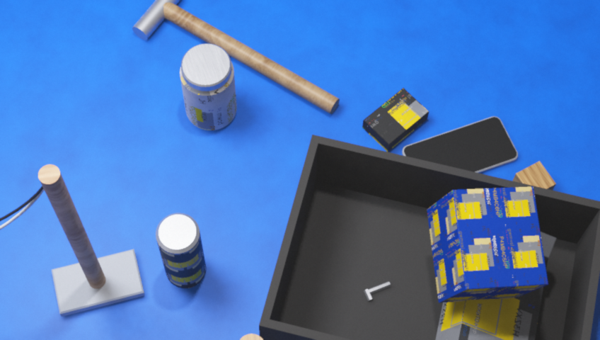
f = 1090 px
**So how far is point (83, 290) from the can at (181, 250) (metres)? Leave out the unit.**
0.18

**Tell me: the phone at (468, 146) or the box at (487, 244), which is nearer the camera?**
box

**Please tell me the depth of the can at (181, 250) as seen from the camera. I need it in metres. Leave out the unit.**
1.30

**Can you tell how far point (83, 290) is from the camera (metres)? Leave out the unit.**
1.40

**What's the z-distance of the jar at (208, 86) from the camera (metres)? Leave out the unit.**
1.41

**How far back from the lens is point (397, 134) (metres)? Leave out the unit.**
1.49

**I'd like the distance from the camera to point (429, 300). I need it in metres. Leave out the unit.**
1.41

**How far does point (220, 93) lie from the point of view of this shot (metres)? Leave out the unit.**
1.43

